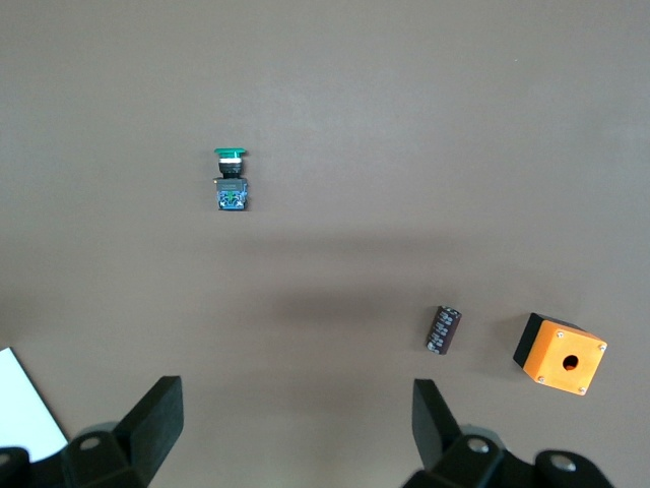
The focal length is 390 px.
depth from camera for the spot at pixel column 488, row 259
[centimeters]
That's 55.0 cm.
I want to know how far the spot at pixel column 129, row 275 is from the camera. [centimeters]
Roughly 54.9 cm.
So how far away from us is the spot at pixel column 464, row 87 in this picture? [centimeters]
Approximately 50.7 cm.
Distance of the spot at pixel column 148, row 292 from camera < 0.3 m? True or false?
False.
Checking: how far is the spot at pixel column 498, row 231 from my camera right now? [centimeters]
Somewhere near 54.2 cm.
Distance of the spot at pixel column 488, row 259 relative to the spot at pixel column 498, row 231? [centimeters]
roughly 4.2 cm
